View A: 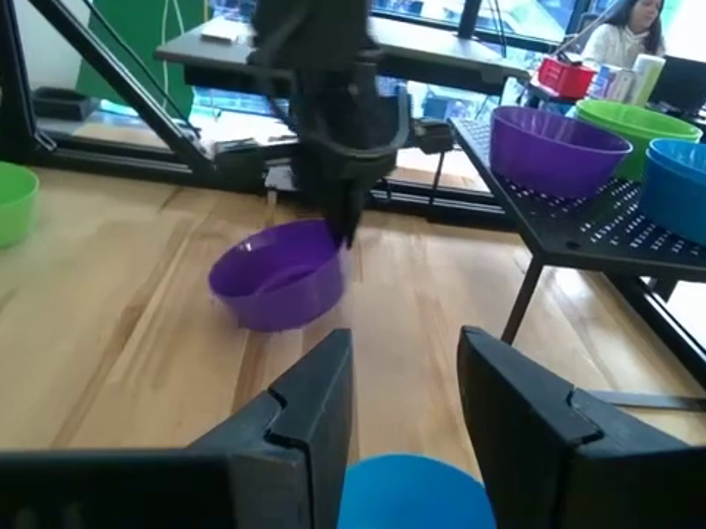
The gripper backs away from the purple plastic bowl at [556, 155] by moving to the left.
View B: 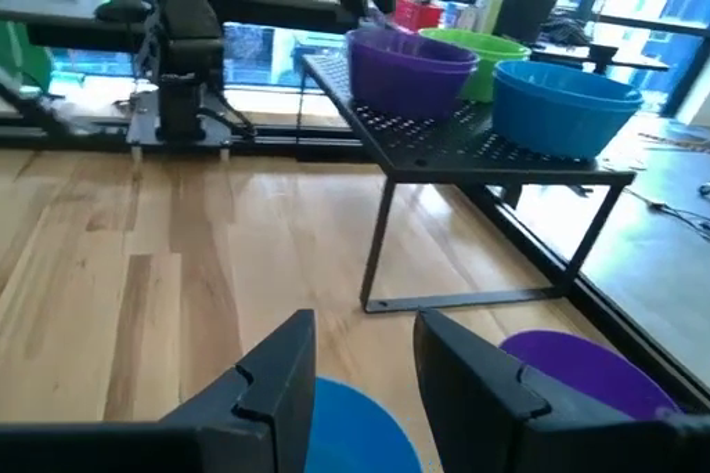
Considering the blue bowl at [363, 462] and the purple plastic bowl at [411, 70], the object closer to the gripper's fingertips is the blue bowl.
